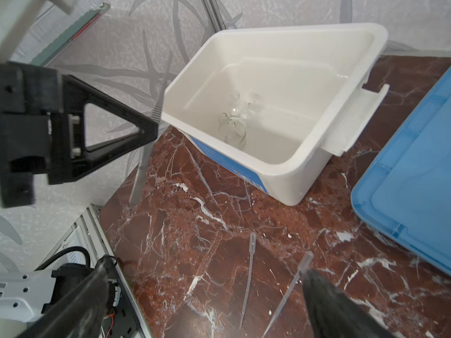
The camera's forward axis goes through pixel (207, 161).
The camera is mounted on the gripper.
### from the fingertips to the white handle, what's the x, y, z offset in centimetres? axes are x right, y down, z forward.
[18.4, -10.5, 14.0]

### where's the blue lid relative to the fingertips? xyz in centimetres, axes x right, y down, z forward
[31.4, -1.8, 18.6]

